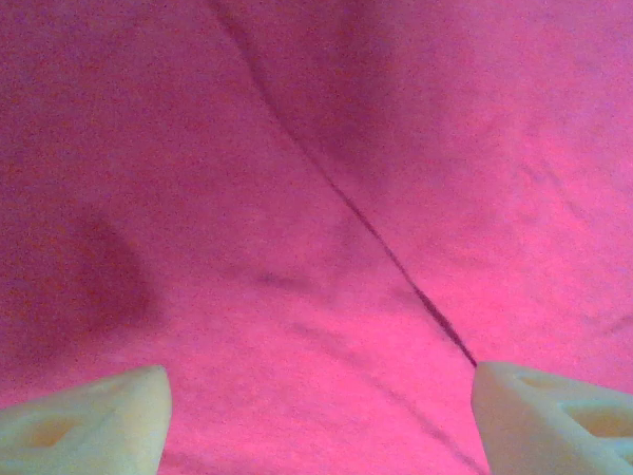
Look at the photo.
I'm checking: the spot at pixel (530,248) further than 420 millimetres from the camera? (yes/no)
No.
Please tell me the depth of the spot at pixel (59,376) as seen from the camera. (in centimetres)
Approximately 10.4 centimetres.
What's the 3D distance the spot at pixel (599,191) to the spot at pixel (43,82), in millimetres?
My estimate is 232 millimetres.
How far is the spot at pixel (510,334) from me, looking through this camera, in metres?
It's about 0.189 metres away.
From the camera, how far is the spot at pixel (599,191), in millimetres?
The spot at pixel (599,191) sits about 203 millimetres away.
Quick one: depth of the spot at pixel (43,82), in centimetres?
Roughly 9.2 centimetres from the viewpoint.
